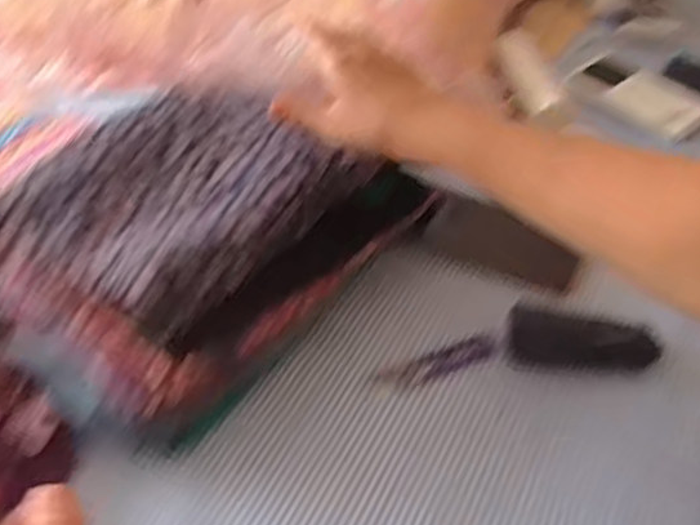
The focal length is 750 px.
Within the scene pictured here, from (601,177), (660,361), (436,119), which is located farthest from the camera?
(660,361)

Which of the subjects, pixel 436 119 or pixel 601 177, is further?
pixel 436 119

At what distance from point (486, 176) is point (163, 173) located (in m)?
0.252

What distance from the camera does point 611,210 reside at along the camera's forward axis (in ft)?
1.311

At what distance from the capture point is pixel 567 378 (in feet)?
1.769

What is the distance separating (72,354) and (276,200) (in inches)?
6.56

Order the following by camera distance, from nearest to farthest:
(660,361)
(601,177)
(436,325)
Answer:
1. (601,177)
2. (660,361)
3. (436,325)

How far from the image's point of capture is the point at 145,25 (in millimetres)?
837

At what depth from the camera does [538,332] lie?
54.6cm

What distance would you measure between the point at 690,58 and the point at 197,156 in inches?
21.82

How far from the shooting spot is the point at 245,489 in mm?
502

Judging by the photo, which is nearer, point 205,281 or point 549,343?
point 205,281

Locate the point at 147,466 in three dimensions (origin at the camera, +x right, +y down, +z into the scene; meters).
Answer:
(-0.127, 0.129, 0.496)

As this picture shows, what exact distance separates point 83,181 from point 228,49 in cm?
32.7

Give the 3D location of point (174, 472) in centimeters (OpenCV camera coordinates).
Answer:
(-11.1, 13.4, 50.0)

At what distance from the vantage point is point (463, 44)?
2.553 feet

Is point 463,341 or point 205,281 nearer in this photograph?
point 205,281

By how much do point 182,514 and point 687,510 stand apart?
1.048 ft

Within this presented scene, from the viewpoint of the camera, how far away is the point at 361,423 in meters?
0.540

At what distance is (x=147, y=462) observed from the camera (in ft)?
1.635

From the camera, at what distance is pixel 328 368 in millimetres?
560

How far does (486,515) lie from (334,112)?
0.941ft

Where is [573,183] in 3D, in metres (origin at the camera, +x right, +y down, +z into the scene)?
(0.127, -0.045, 0.415)
